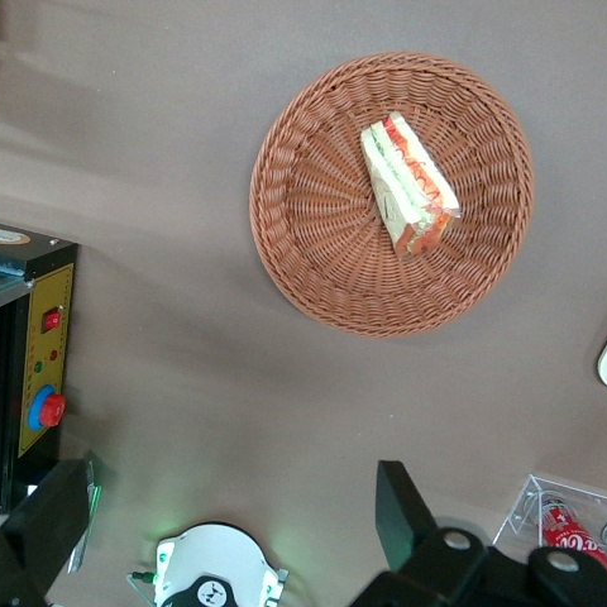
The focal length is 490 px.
> Tell me how much farther the gripper must advance to line up with the reddish-brown wicker basket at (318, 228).
42.7 centimeters.
> Quick one: lateral offset from the jaws to the reddish-brown wicker basket?
Right by 6.7 centimeters.
> Based on the wrist camera, what up or down move of the end effector aligns it with the reddish-brown wicker basket?
Up by 7.8 centimeters.
